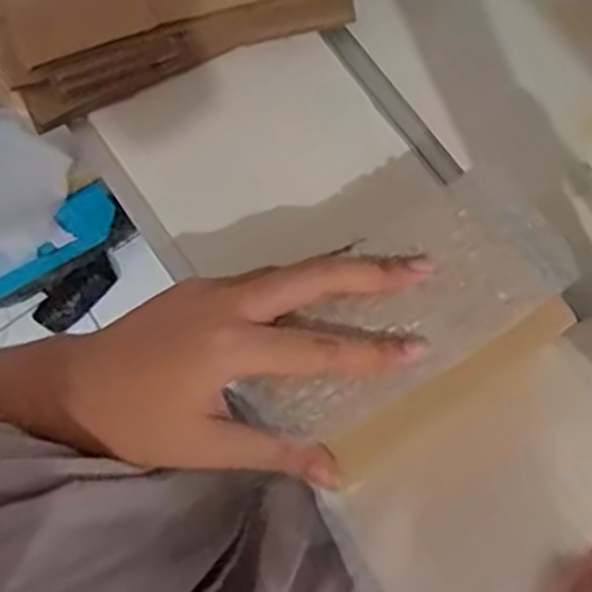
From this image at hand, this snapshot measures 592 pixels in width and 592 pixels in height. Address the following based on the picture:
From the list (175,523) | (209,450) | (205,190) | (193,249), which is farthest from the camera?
(205,190)

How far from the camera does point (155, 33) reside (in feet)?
1.400

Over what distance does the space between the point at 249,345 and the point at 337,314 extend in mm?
46

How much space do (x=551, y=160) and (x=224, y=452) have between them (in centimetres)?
25.7

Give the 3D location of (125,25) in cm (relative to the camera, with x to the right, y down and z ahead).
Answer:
(-9.2, -14.9, 42.3)

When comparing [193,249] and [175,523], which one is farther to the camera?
[193,249]

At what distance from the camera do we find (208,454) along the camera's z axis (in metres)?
0.334

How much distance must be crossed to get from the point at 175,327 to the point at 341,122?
0.861 ft

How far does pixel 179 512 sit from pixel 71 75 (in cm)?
24.0

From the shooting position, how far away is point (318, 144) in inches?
22.08

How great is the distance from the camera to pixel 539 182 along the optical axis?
446 millimetres

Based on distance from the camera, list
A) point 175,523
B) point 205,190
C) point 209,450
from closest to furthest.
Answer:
1. point 209,450
2. point 175,523
3. point 205,190

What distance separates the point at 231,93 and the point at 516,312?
0.274 m

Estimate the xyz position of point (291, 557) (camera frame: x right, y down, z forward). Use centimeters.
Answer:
(0.0, 12.1, 38.5)

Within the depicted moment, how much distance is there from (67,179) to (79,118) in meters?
0.937

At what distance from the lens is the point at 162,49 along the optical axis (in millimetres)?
438

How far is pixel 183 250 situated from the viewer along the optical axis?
449mm

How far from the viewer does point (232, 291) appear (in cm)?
34.8

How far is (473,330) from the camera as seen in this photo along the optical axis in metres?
0.342

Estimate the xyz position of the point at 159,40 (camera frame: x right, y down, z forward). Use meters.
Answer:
(-0.075, -0.144, 0.431)

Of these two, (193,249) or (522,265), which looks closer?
(522,265)

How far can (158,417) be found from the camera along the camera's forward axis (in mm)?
332

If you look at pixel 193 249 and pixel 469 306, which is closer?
pixel 469 306
